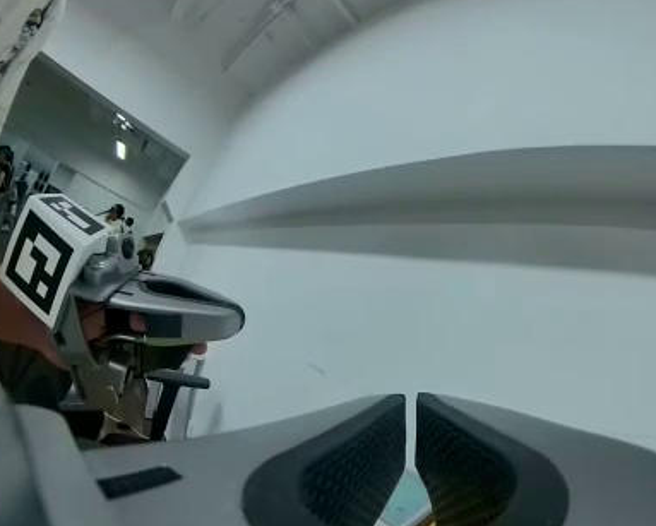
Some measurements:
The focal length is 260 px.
A straight line from the surface at <463, 209> to the surface at <564, 300> would be 31 centimetres long.
The depth of the surface at <264, 100> is 205 centimetres.
For the surface at <511, 240> versus the surface at <463, 209>, closer to the camera is the surface at <511, 240>.
